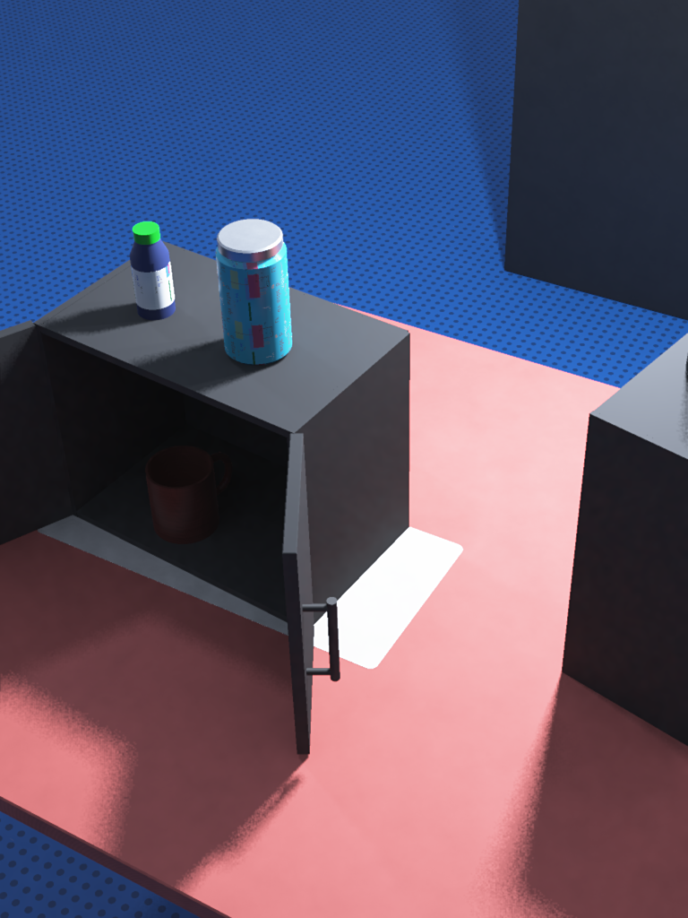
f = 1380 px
**What is the direct line distance between the bottle @ (151,273) and the spot at (278,491) in metres? Just the number.**
0.38

**What is the direct line distance between the jar @ (253,291) and the spot at (657,255) in metres? Just the number.**
1.97

**What is the direct line distance between the spot at (566,506) and the spot at (263,764) in metres? Just the number.**
0.56

**What is the direct line distance between the spot at (368,482) and the spot at (102,484) in metres? Just the number.**
0.40

**What's the distance from my viewpoint to the bottle @ (151,273) in metres? Just the number.**
1.60

**Measure how much further back the spot at (566,506) is relative to the jar @ (253,291). Use metres. Just the number.**
0.33

